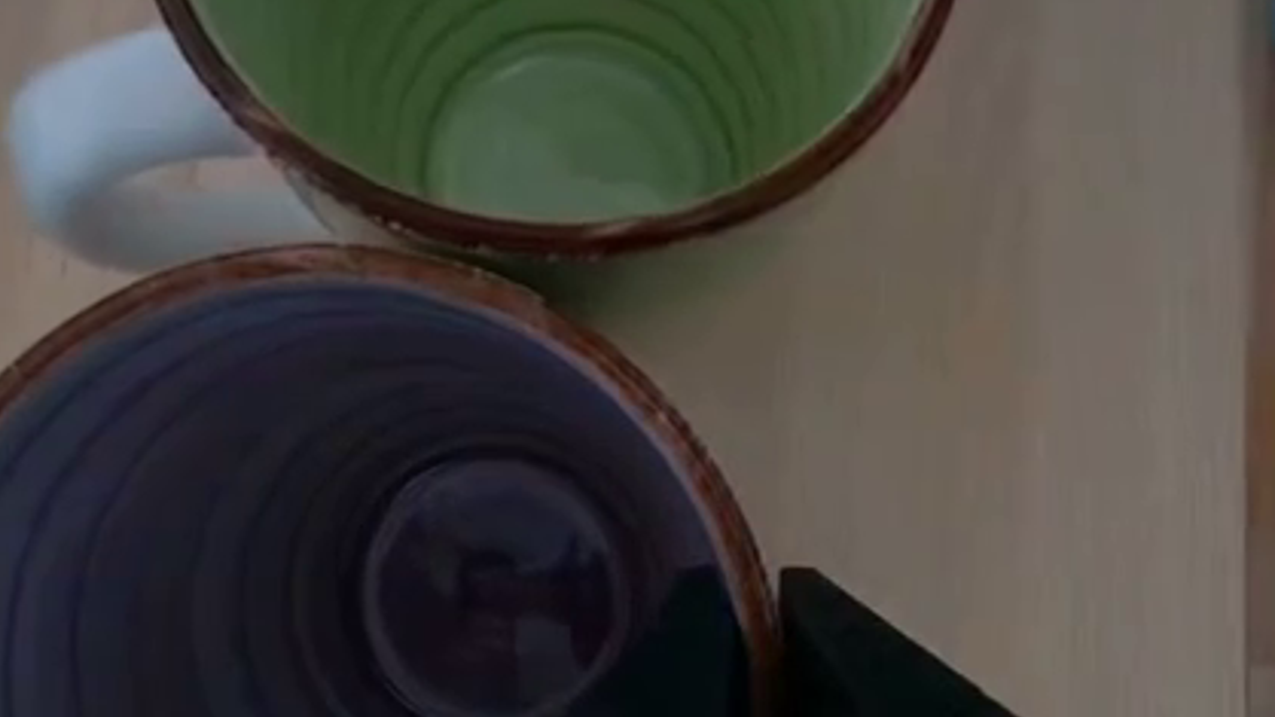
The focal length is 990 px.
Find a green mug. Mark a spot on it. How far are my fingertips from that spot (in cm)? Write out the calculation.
Where the fingertips would meet: at (766, 625), depth ≈ 11.0 cm
Green mug: at (547, 47), depth ≈ 18.6 cm
Ahead = object depth - fingertip depth = 18.6 - 11.0 = 7.6 cm
Right of the fingertips ≈ -3.4 cm
Down from the fingertips ≈ -9.5 cm
Total distance = sqrt(ahead^2 + right^2 + down^2) = sqrt(7.6^2 + (-3.4)^2 + (-9.5)^2) = 12.6 cm
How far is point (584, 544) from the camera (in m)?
0.153
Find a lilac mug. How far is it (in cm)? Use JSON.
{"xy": [303, 596], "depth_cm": 14.3}
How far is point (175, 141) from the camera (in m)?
0.114
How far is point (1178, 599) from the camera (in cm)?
20.6
